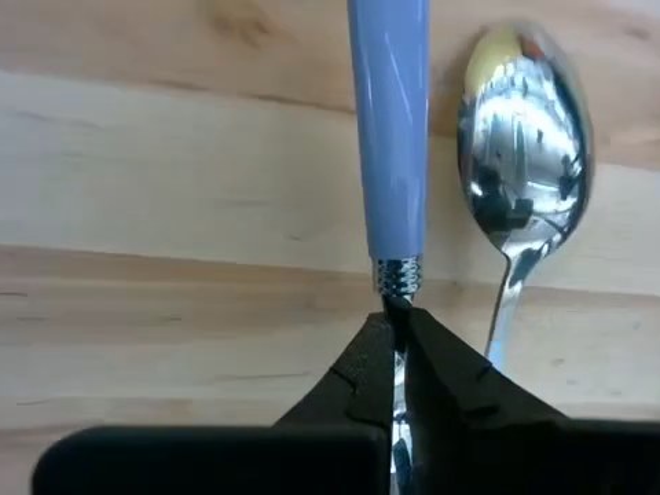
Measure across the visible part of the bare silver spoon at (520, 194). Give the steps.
Physical span: about 3.6 cm
Opposite edges: (466, 198), (591, 189)
Span in pixels = sqrt((591 - 466)^2 + (198 - 189)^2) = 125 px
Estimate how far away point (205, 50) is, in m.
0.11
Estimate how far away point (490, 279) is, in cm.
14.2
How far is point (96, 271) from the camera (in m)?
0.12
